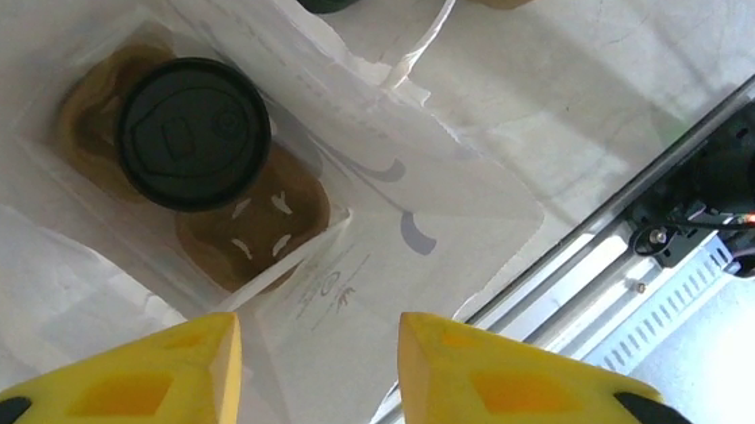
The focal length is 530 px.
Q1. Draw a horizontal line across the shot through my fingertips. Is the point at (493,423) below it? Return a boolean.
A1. true

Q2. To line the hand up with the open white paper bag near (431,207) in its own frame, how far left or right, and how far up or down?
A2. 5.7 centimeters to the right; 7.2 centimeters down

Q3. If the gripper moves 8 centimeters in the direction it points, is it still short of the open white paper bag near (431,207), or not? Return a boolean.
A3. true

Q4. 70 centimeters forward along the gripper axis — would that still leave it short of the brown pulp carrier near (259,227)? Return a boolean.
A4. false

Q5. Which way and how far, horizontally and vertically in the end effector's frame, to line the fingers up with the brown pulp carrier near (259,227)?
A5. 4.5 centimeters to the left; 18.2 centimeters down

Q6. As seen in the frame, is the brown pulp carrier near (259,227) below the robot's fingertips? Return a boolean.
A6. false

